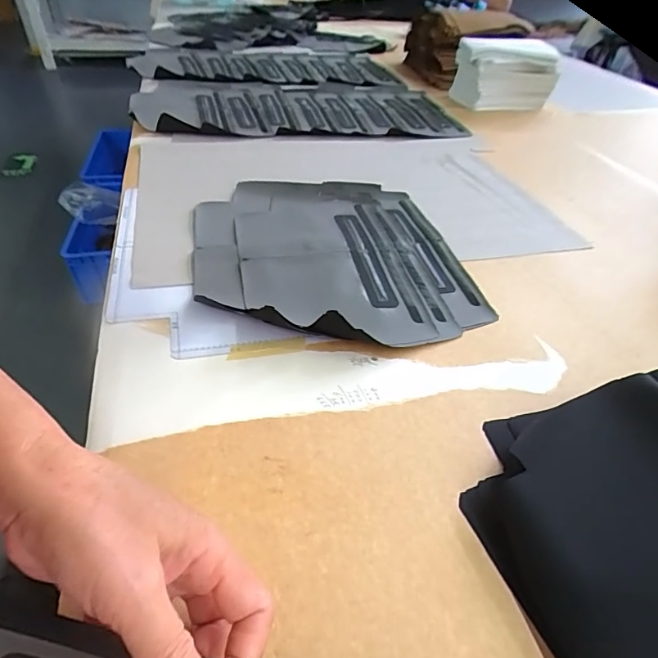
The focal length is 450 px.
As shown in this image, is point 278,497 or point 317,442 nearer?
point 278,497

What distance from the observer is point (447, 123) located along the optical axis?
860mm

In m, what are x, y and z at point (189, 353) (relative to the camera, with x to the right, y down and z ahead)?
(-0.118, 0.021, 0.384)

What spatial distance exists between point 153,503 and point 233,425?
0.130 meters

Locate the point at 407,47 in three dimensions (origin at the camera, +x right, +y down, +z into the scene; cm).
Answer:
(20.2, -72.0, 116.1)

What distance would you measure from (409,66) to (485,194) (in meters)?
0.704

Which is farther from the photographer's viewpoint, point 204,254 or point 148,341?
point 204,254

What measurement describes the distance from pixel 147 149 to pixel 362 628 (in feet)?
2.204

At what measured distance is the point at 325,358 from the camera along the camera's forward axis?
0.397 m

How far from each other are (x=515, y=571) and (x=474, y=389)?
0.146 meters

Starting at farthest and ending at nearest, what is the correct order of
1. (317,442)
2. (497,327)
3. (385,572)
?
(497,327) → (317,442) → (385,572)

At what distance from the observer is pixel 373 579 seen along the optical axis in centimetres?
26.6

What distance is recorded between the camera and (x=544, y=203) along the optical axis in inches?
25.14

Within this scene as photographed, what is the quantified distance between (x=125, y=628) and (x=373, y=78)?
1.167 metres

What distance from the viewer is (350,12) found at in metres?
1.509

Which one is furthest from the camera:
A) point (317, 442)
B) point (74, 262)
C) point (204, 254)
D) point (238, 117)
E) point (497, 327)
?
point (74, 262)

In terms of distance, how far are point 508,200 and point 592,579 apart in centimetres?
52.0

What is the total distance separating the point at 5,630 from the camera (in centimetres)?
19.9

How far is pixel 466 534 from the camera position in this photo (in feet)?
0.952

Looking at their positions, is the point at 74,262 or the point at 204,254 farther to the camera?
the point at 74,262

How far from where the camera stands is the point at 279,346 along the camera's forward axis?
1.314ft

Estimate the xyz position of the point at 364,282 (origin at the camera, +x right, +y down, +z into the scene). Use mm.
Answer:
(37, -48, 473)

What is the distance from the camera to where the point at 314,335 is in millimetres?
407
